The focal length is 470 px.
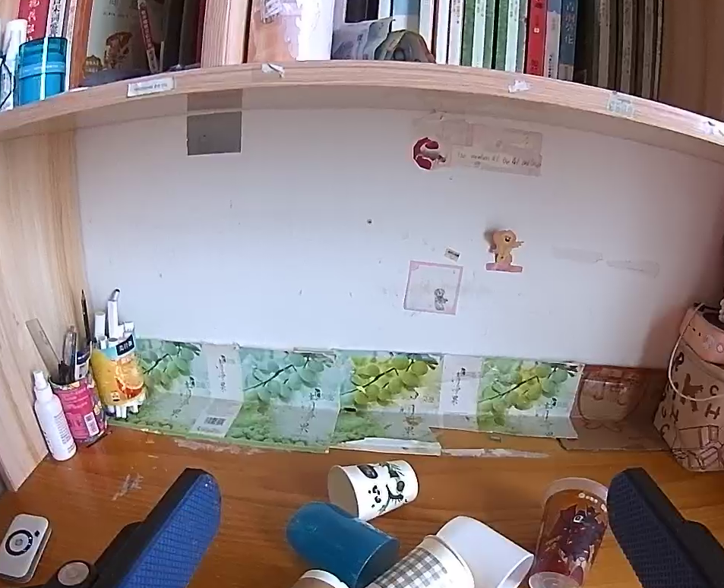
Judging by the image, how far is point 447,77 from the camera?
266 mm

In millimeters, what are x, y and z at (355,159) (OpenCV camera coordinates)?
(-10, -171, 576)

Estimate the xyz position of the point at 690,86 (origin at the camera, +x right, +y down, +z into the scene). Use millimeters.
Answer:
(283, -195, 310)

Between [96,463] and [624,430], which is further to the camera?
[624,430]

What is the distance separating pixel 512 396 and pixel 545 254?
220 mm

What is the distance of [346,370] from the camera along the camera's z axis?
2.212 ft

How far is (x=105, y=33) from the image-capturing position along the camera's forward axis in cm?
44.1

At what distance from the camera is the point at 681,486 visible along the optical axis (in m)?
0.494

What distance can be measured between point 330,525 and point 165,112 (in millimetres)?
549

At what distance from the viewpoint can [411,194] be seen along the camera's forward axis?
58.4cm

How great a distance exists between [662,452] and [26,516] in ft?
2.909

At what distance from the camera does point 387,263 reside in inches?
24.35

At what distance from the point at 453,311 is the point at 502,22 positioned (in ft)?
1.258

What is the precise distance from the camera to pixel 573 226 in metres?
0.572

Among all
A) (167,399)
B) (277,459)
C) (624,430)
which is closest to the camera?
(277,459)

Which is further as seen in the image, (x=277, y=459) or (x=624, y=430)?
(x=624, y=430)

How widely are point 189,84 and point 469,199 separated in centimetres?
39.1

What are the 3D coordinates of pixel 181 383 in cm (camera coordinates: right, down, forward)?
(-29.7, 13.9, 71.2)

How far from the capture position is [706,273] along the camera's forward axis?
56.4 centimetres

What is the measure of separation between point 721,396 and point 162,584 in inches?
24.93

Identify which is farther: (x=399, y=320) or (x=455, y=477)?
(x=399, y=320)

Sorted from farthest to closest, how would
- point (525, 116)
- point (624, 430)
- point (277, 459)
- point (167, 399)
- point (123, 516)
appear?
1. point (167, 399)
2. point (624, 430)
3. point (277, 459)
4. point (525, 116)
5. point (123, 516)

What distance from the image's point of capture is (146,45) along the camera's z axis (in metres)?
0.455
